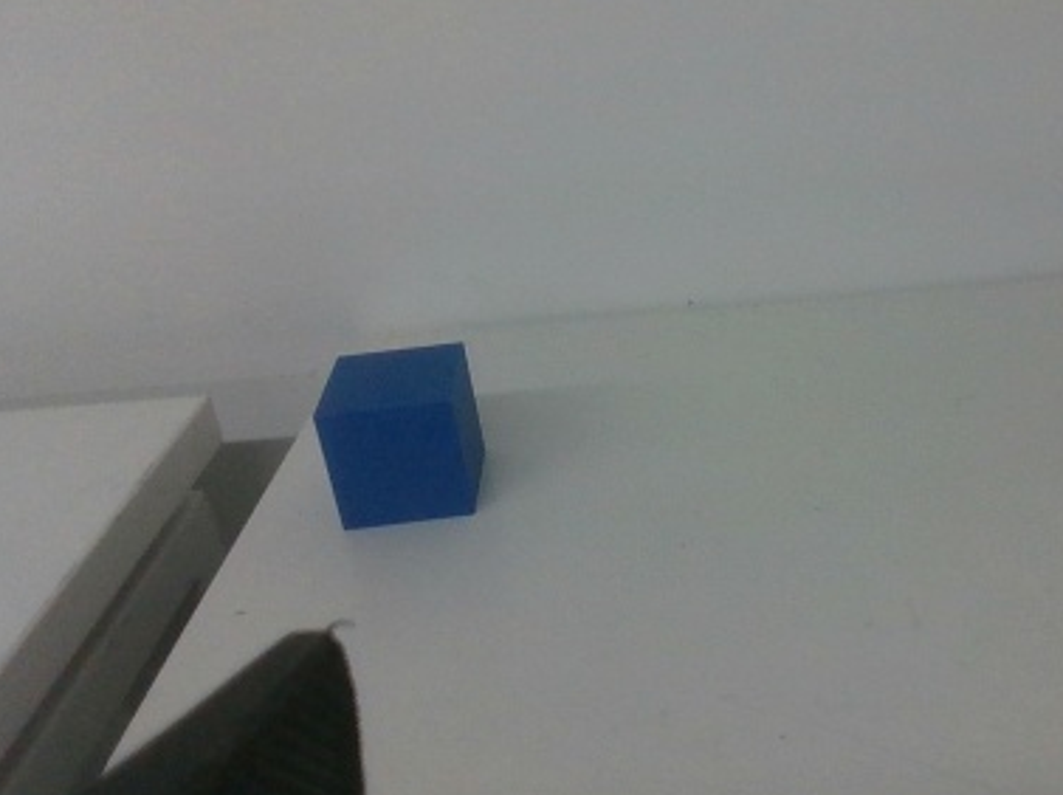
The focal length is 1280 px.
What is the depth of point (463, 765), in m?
0.372
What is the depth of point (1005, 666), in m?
0.387
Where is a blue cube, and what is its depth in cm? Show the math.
Pixel: (401, 441)
Opposite edges: (389, 353), (410, 521)
Apparent size = √((410 - 389)² + (521 - 353)²) = 169 px
True size ≈ 6.8 cm
Distance from the camera = focal length · true size / apparent size = 1280 · 6.8 / 169 = 51.5 cm
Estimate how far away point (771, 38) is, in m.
0.581
